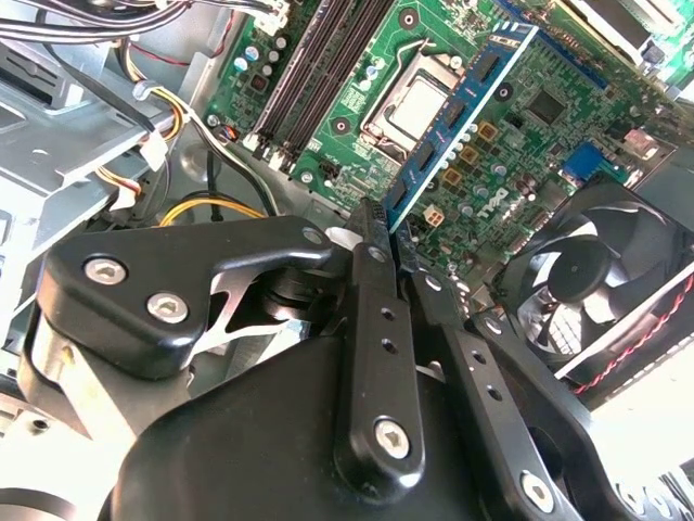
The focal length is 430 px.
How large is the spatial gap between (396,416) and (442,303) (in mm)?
55

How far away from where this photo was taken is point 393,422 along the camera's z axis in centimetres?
6.9

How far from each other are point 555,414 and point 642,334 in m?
0.115

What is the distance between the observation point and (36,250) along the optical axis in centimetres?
19.5

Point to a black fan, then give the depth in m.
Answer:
[592,288], 0.209 m

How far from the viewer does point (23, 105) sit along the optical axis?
0.192m

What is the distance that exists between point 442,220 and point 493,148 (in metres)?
0.062

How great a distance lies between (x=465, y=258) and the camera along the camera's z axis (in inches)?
13.08

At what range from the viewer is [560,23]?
8.17 inches

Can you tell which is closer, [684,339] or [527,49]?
[684,339]

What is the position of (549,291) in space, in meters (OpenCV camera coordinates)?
(0.113, 0.019, 0.238)

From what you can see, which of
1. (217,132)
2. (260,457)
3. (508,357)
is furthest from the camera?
(217,132)

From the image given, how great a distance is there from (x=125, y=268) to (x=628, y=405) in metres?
0.209

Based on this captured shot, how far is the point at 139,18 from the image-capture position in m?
0.207

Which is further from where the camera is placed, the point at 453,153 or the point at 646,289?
the point at 453,153

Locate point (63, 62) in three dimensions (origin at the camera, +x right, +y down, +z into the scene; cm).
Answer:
(-13.7, -9.5, 20.6)

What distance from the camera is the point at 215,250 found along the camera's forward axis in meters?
0.093

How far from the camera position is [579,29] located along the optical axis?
19.6 cm
